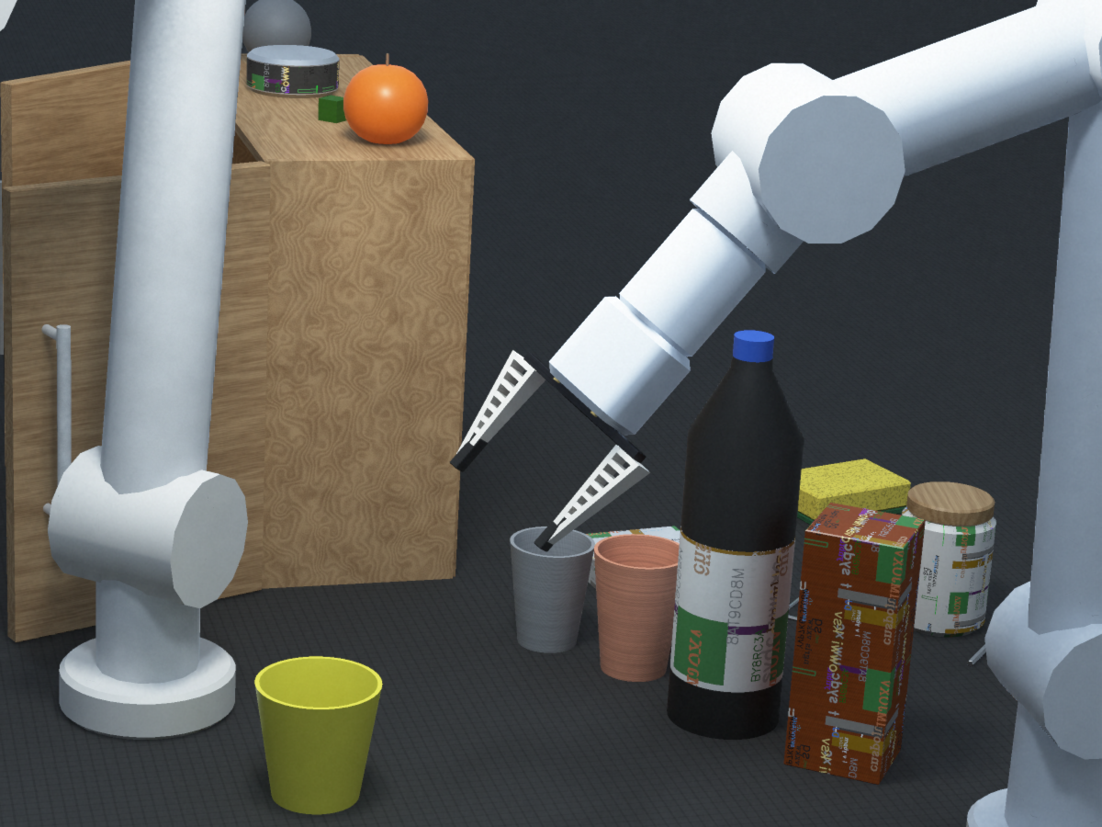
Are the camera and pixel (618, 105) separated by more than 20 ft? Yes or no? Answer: no
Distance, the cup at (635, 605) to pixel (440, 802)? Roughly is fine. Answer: Estimated: 1 ft.
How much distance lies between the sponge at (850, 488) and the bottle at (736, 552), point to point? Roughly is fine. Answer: I'd say 2 ft.
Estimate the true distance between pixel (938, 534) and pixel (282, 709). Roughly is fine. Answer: My estimate is 2 ft.
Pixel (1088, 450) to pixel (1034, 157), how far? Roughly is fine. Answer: Just about 8 ft.
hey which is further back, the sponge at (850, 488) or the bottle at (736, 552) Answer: The sponge is deeper.
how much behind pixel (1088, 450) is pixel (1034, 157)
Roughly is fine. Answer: About 8 ft further away.
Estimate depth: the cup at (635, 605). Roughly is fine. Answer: The depth is 7 ft.
